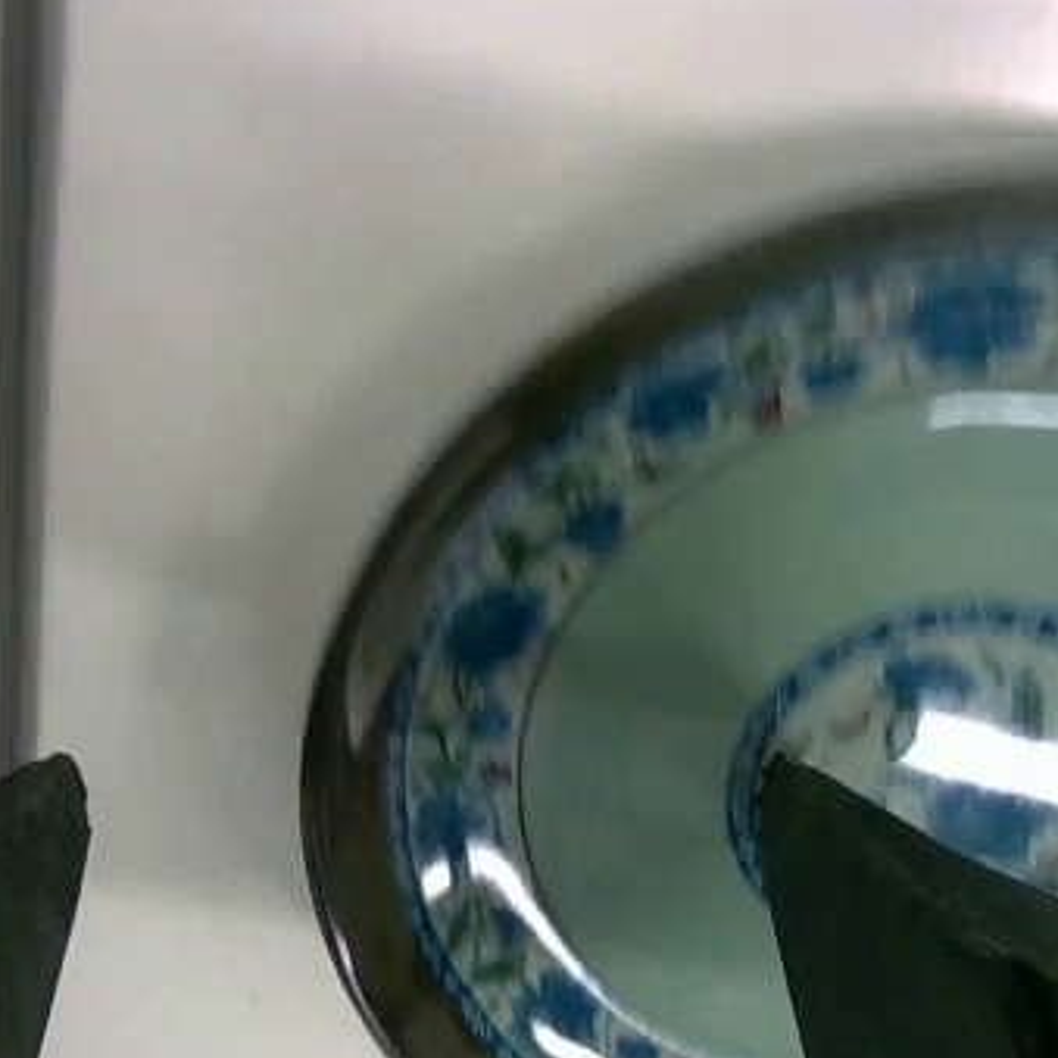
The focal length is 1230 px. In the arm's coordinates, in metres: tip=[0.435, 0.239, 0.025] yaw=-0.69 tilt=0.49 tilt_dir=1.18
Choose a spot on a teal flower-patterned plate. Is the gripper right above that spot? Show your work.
Teal flower-patterned plate: at (1028, 510)
Where the gripper would land: (418, 788)
Error right in the picture: about 0.066 m
Error up in the picture: about 0.038 m
Picture right, in the arm's axes = (cos(yaw), sin(yaw)) = (cos(-0.69), sin(-0.69)) = (0.771, -0.637)
Picture up, in the arm's axes = (-sin(yaw), cos(yaw)) = (0.637, 0.771)
Move = error right * picture right + error up * picture up = 0.066 * (0.771, -0.637) + 0.038 * (0.637, 0.771) = (0.075, -0.013) m
Goal = tip + move = (0.435, 0.239) + (0.075, -0.013) = (0.510, 0.226) m
Distance to move = sqrt(0.075^2 + (-0.013)^2) = 0.076 m
Lined up (within 0.02 m)? 0.076 >= 0.02, so no
